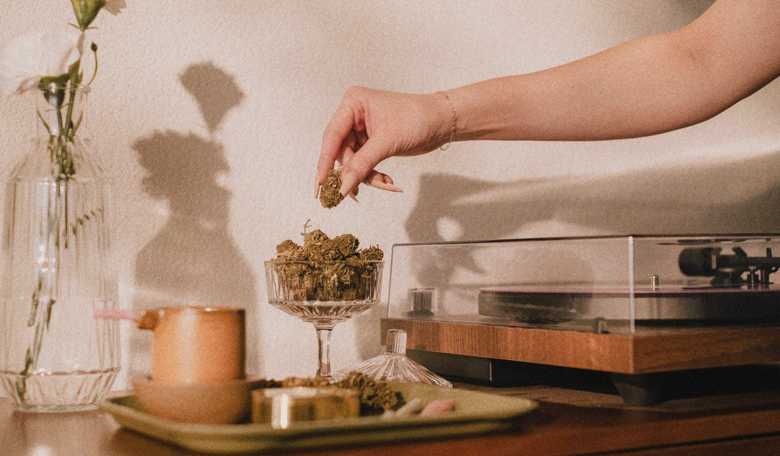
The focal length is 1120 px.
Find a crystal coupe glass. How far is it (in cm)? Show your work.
Position in the image: (323, 294)
Endpoints: (268, 294), (379, 294)
Size in pixels = 379 - 268 = 111 px
Actual size ≈ 9.6 cm
Depth = focal length · actual size / size in pixels = 1120 · 9.6 / 111 = 96.9 cm
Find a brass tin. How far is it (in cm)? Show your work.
Position in the image: (303, 405)
Endpoints: (252, 407), (359, 403)
Size in pixels = √((359 - 252)² + (407 - 403)²) = 107 px
Actual size ≈ 7.3 cm
Depth = focal length · actual size / size in pixels = 1120 · 7.3 / 107 = 76.4 cm
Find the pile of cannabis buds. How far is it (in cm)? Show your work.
Position in the image: (353, 381)
Endpoints: (264, 381), (403, 400)
Size in pixels = √((403 - 264)² + (400 - 381)²) = 140 px
Actual size ≈ 10.5 cm
Depth = focal length · actual size / size in pixels = 1120 · 10.5 / 140 = 84.0 cm
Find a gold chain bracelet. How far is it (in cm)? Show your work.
Position in the image: (453, 122)
Endpoints: (446, 92), (448, 148)
Size in pixels = √((448 - 446)² + (148 - 92)²) = 56 px
Actual size ≈ 5.6 cm
Depth = focal length · actual size / size in pixels = 1120 · 5.6 / 56 = 112.0 cm
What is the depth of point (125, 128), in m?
1.105
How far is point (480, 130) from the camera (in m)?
1.133
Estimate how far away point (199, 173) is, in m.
1.143
